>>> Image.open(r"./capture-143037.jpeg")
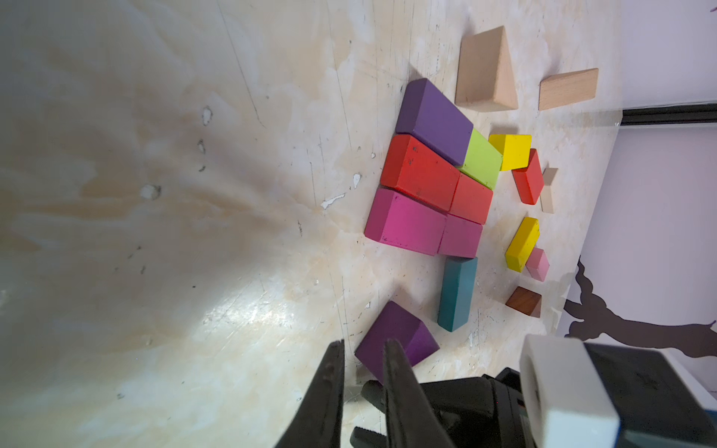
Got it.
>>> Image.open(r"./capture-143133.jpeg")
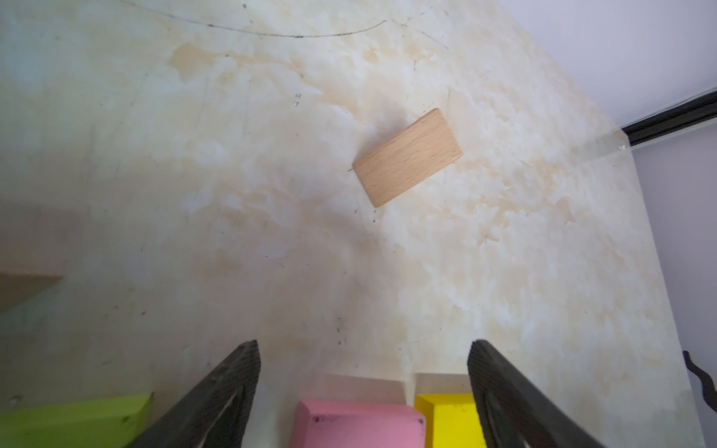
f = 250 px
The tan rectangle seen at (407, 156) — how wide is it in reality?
2.8 cm
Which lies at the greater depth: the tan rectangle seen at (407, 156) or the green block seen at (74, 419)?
the tan rectangle
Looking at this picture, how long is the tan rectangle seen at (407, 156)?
5.7 cm
